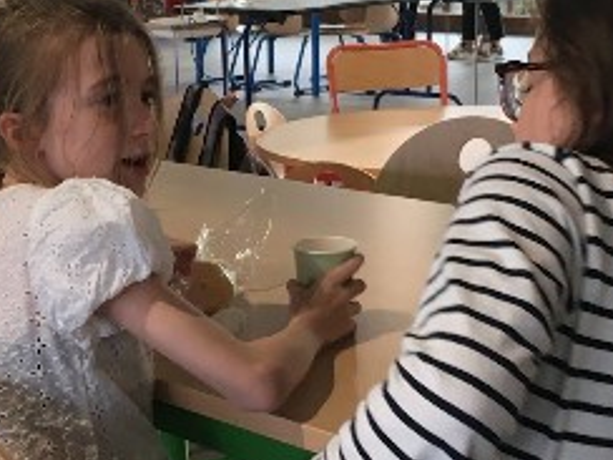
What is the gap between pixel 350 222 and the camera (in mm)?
1958

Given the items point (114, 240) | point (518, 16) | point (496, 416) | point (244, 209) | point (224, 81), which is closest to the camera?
point (496, 416)

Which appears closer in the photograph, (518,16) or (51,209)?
(518,16)

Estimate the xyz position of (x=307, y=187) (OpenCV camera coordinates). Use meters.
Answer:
(0.00, -0.07, 2.19)

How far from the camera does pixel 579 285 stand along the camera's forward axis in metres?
0.90

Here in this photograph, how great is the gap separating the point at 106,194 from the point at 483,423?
551mm

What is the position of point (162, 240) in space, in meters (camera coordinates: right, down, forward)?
(-0.15, 0.01, 1.31)

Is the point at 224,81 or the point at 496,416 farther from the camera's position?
the point at 224,81

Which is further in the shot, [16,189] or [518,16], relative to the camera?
[16,189]

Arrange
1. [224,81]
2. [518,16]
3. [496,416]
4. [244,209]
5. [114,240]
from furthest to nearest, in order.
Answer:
1. [224,81]
2. [244,209]
3. [114,240]
4. [518,16]
5. [496,416]

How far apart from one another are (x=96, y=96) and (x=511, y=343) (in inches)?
31.3

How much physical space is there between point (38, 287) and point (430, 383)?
0.56m

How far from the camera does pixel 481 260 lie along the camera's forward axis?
88 centimetres

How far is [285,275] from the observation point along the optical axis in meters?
1.69

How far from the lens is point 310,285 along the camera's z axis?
1.53 meters

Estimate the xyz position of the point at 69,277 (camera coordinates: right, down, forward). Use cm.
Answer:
(-23, 5, 127)

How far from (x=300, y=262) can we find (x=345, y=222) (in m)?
0.42

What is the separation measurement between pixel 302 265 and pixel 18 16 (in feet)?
1.46

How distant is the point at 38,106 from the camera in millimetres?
1507

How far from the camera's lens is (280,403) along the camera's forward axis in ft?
4.12

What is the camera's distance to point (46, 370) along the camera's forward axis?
136cm

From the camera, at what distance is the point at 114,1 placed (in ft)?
5.25

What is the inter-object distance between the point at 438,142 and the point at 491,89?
5487 mm
